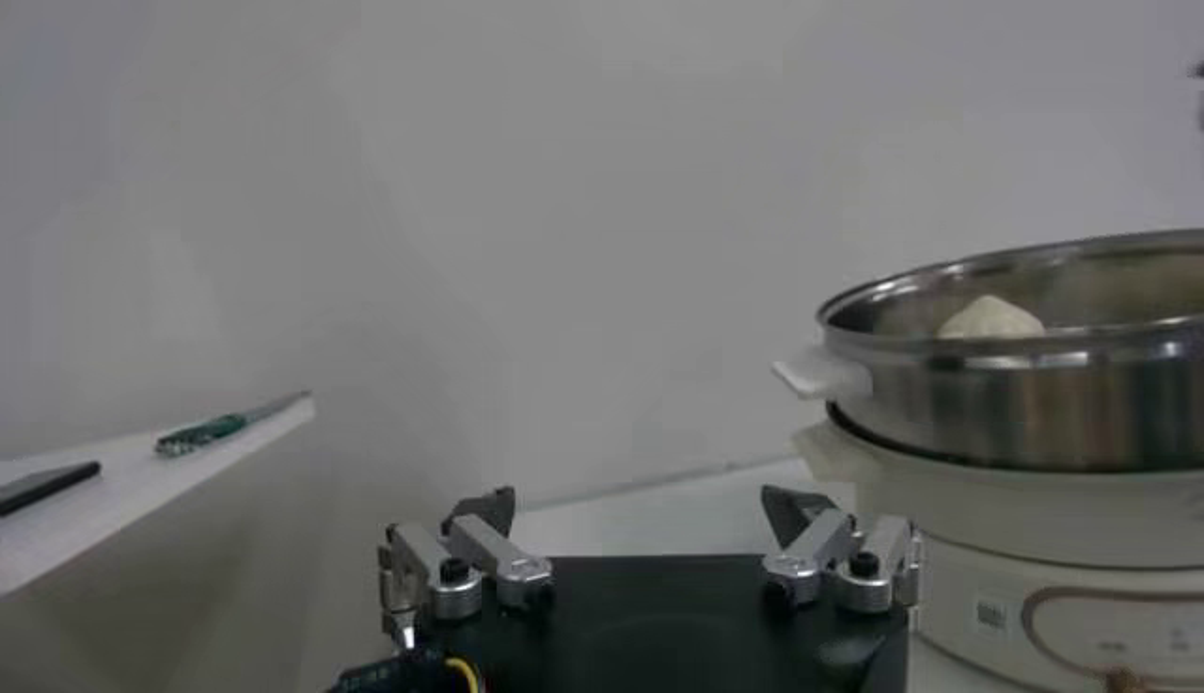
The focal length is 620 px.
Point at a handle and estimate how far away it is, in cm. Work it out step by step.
Position in the image: (817, 373)
Edge pixels: (776, 371), (868, 371)
Span in the image = 868 - 776 = 92 px
Actual span ~ 6.3 cm
Distance = focal length * actual span / span in the image = 620 * 6.3 / 92 = 42.5 cm
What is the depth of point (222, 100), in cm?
63.5
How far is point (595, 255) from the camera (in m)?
0.695
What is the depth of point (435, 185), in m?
0.667
